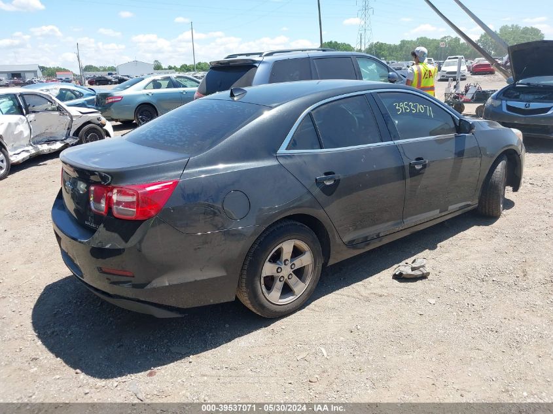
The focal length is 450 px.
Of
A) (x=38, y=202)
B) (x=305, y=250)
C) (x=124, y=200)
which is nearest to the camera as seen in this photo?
(x=124, y=200)

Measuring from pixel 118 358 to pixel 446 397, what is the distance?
2058mm

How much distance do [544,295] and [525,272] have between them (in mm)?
420

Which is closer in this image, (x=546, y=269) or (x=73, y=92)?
(x=546, y=269)

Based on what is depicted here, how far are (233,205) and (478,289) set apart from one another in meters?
2.21

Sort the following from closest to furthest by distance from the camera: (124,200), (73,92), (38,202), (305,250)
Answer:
(124,200) < (305,250) < (38,202) < (73,92)

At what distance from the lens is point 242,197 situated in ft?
9.77

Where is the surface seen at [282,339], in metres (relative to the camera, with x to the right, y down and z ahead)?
(0.04, 0.93, 3.16)

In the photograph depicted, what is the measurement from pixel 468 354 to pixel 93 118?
979 centimetres

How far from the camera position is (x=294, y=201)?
10.4 ft

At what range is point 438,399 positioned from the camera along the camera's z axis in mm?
2564

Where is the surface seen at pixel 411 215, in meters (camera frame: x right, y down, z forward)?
(1.23, 0.08, 4.12)

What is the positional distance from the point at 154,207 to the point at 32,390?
1314mm

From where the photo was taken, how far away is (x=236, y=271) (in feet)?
9.91

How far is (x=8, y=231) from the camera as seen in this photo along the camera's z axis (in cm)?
540

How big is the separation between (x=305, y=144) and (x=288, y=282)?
1.05m

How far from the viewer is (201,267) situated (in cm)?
290

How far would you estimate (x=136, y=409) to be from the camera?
8.32ft

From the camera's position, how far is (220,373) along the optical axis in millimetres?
2838

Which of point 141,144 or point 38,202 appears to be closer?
point 141,144

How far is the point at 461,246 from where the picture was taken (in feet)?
15.0

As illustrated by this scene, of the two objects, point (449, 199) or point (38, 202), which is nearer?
point (449, 199)

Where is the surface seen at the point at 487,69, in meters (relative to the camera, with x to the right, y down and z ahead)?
(19.31, -12.62, 41.41)
